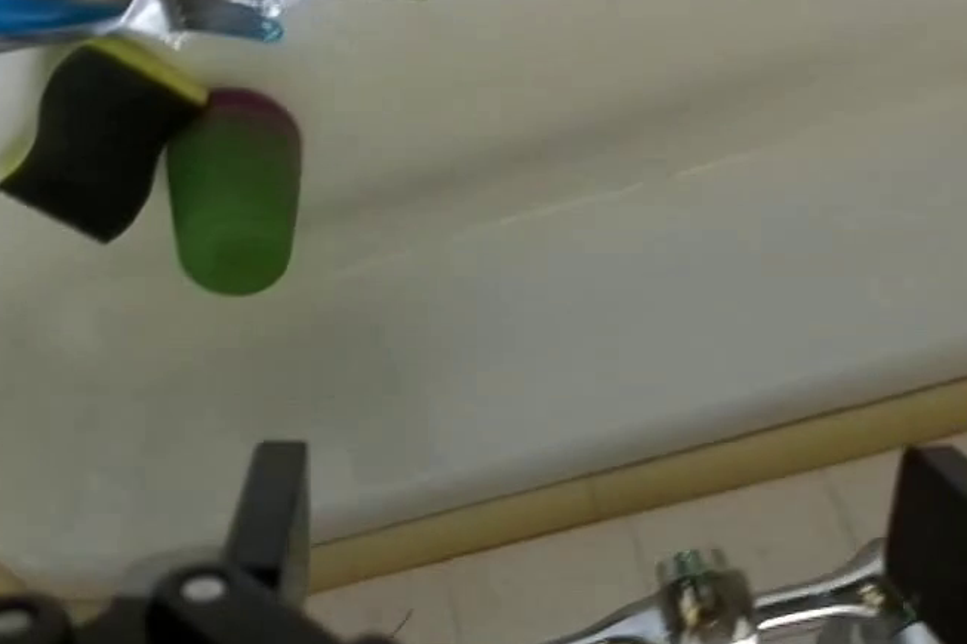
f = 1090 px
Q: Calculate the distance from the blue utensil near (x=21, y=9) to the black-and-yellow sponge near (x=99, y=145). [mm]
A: 82 millimeters
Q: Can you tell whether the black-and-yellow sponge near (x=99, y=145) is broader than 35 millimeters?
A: Yes
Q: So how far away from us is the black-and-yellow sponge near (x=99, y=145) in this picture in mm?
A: 597 millimeters
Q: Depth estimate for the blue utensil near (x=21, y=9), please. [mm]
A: 543 millimeters
